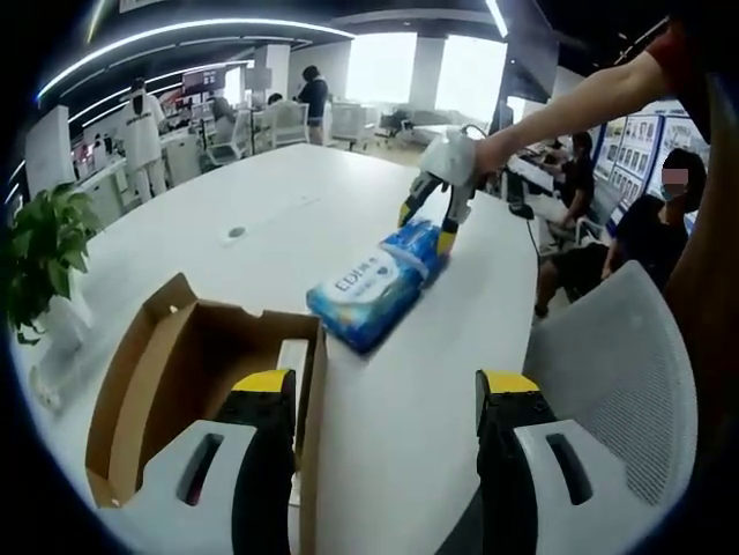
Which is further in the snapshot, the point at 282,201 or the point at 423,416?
the point at 282,201

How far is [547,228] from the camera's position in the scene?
1.48 m

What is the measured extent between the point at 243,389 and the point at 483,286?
1.373ft

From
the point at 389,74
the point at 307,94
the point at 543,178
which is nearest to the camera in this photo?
the point at 543,178

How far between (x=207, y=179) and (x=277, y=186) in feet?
1.18

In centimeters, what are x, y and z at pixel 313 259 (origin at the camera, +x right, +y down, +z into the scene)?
(-11.9, -1.6, 42.8)

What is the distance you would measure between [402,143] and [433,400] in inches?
184.39

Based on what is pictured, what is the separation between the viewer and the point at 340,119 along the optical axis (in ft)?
10.77

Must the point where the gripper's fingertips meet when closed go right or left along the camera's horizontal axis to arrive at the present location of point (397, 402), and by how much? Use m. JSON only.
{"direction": "right", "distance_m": 0.023}

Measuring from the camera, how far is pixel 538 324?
364 millimetres

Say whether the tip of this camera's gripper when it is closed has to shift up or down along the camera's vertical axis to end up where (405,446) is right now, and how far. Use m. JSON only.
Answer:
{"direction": "down", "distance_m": 0.141}

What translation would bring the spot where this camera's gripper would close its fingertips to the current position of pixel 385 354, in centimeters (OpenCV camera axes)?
(0.9, 5.9, 17.7)

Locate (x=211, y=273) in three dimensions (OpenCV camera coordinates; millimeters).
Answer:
(-305, 9, 369)

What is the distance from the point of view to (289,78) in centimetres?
437.5

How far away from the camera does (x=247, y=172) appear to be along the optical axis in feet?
2.50

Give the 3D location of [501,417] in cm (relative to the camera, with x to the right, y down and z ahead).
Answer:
(4.3, 5.3, 6.7)

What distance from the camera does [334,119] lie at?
3283 mm

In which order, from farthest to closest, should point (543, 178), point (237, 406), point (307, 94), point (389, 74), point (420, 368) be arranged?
point (389, 74) → point (307, 94) → point (543, 178) → point (420, 368) → point (237, 406)

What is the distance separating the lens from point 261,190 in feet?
2.11

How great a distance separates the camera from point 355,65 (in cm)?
396.8

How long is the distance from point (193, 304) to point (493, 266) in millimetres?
513

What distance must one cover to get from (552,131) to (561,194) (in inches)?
75.39

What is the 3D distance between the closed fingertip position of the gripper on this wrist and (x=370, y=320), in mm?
155

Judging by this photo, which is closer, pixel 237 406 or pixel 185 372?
pixel 237 406

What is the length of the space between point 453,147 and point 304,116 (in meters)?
2.99

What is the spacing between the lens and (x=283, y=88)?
438.6 centimetres

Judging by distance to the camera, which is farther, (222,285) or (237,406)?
(222,285)
